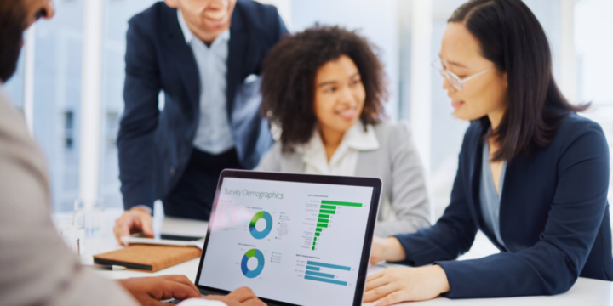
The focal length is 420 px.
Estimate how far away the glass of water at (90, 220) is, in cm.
150.6
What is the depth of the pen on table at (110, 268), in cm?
110.3
